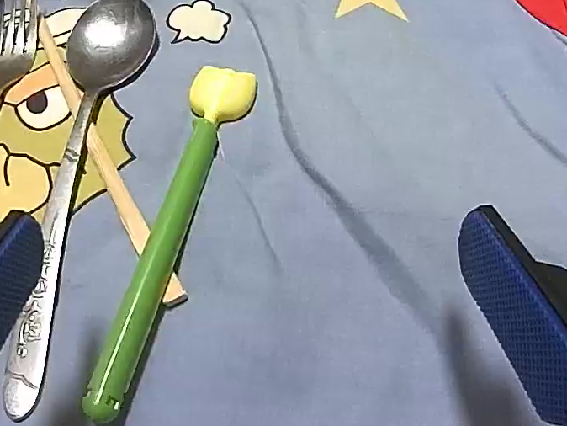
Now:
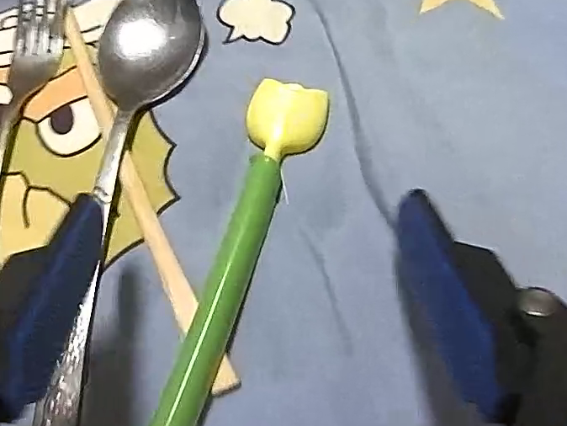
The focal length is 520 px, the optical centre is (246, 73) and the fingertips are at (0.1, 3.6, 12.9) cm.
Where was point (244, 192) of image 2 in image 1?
[187, 150]
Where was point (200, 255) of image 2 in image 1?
[152, 200]
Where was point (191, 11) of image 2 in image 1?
[146, 15]
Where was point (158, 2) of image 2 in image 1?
[118, 9]
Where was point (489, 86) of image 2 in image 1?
[393, 71]
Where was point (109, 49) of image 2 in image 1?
[77, 47]
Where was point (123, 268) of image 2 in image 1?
[89, 212]
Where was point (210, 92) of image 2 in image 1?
[160, 79]
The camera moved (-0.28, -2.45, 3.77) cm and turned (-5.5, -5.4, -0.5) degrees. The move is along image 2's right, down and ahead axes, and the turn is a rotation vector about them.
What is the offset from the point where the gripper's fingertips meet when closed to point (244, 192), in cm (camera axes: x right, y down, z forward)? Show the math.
Match in image 1: (187, 150)
Lens distortion: small
With the camera's turn undone = (187, 150) rotated by (5.5, 5.4, 0.5) degrees = (236, 99)
Parallax in y = 99 - 192 = -93 px
Pixels from centre = 99 - 73 = 26 px
Depth = (focal length · move down - pixels from centre · move ahead) / parallax = (520 · (-2.45) - 26 · 3.77) / (-93) = (-1274 - 98.02) / (-93) = -1372.02 / (-93) = 14.8 cm
Right of the camera = (x - centre x) · depth / focal length = (244 - 246) · 14.8 / 520 = -0.1 cm
Down from the camera = (y - centre y) · depth / focal length = (192 - 73) · 14.8 / 520 = 3.4 cm
Offset = (right, down, depth) - fingertips = (-0.1, 3.4, 14.8) - (0.1, 3.6, 12.9) = (-0.2, -0.2, 1.9) cm
Is that point where the fingertips would close? no
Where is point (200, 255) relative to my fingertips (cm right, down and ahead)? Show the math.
Match in image 1: (152, 200)
Lens distortion: small
With the camera's turn undone = (152, 200) rotated by (5.5, 5.4, 0.5) degrees = (202, 146)
Parallax in y = 146 - 255 = -109 px
Pixels from centre = 146 - 73 = 73 px
Depth = (focal length · move down - pixels from centre · move ahead) / parallax = (520 · (-2.45) - 73 · 3.77) / (-109) = (-1274 - 275.21) / (-109) = -1549.21 / (-109) = 14.2 cm
Right of the camera ≈ -1.3 cm
Down from the camera ≈ 5.2 cm
Offset = (right, down, depth) - fingertips = (-1.3, 5.2, 14.2) - (0.1, 3.6, 12.9) = (-1.4, 1.6, 1.3) cm
Is that point where the fingertips would close? maybe
